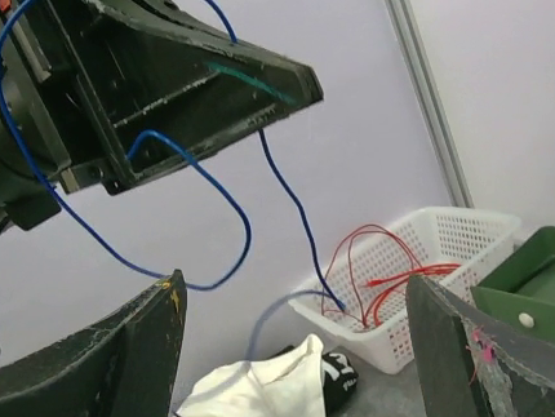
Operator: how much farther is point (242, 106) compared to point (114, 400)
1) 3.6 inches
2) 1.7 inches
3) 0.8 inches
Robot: 1)
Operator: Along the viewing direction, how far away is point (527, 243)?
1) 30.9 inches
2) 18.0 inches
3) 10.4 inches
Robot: 1)
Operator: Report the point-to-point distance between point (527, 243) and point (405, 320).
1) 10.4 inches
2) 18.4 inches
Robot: 1)
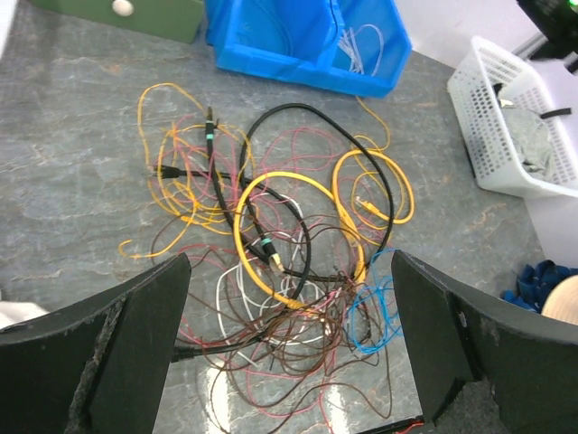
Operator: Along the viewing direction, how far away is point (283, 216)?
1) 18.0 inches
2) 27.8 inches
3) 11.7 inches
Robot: 1)
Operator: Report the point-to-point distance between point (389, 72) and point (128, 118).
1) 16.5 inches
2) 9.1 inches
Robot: 1)
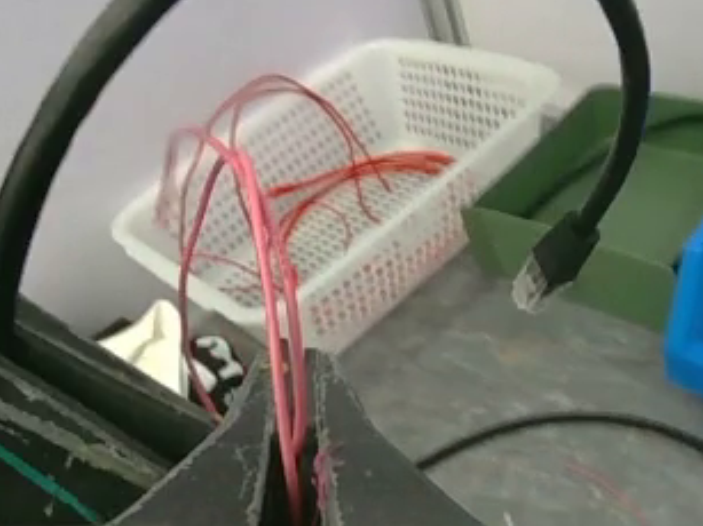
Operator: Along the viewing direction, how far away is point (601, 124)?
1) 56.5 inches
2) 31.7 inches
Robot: 2)
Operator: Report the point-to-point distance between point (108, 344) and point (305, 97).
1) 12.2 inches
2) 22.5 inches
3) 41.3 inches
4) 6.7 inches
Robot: 1)
